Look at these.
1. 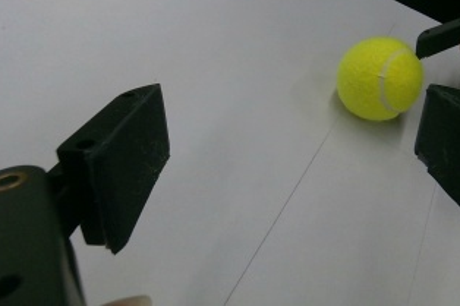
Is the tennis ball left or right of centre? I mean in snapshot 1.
Right
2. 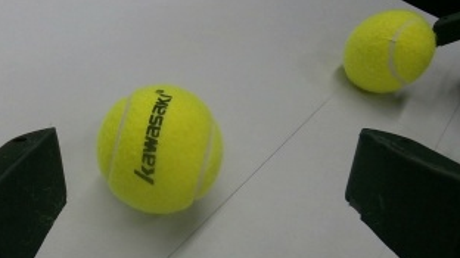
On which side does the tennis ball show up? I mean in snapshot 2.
Left
